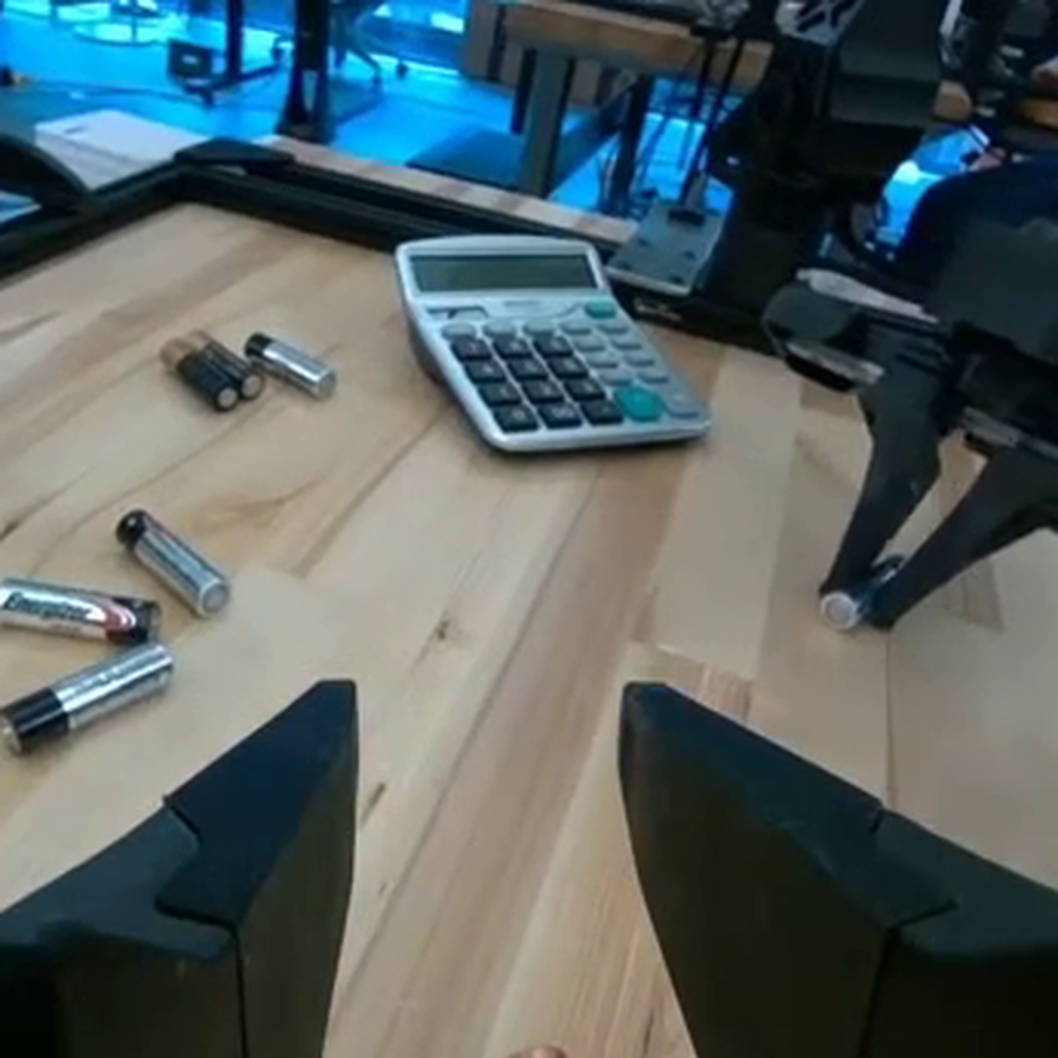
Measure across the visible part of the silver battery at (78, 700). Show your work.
Real size: about 5.0 cm
Edge pixels: (5, 735), (169, 658)
Apparent size = sqrt((169 - 5)^2 + (735 - 658)^2) = 181 px
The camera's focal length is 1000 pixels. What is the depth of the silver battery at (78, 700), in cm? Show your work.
Depth = focal length * real size / apparent size = 1000 * 5.0 / 181 = 27.6 cm
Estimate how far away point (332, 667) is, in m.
0.317
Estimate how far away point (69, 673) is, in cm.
30.1
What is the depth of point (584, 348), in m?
0.492
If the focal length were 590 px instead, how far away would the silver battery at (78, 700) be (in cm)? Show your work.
Depth = focal length * real size / apparent size = 590 * 5.0 / 181 = 16.3 cm
